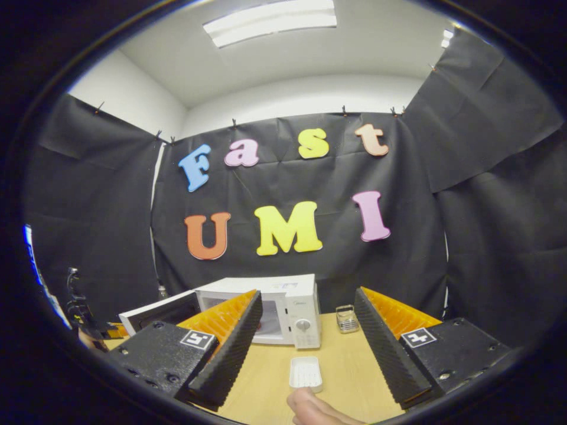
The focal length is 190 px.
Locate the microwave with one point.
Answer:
(274, 310)

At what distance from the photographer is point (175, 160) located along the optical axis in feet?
4.037

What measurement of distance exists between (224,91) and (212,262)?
2.197 metres

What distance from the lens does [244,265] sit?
0.997 metres

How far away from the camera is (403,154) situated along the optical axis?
938 millimetres

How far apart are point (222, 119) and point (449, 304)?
8.370ft

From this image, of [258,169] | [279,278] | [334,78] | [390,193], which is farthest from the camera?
[334,78]

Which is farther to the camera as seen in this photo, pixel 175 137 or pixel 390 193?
pixel 175 137

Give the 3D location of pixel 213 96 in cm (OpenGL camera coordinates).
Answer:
(-92.3, 165.3, -184.9)

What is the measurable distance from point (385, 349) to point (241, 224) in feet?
3.406

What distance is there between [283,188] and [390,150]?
0.705 metres

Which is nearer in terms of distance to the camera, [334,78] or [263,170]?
[263,170]

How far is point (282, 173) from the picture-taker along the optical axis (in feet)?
3.578

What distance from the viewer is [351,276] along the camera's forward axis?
876mm

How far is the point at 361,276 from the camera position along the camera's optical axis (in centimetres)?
86.6

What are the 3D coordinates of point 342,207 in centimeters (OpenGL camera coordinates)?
(31.7, 3.1, -97.9)

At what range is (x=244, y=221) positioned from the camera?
3.489ft

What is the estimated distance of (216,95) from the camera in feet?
6.072
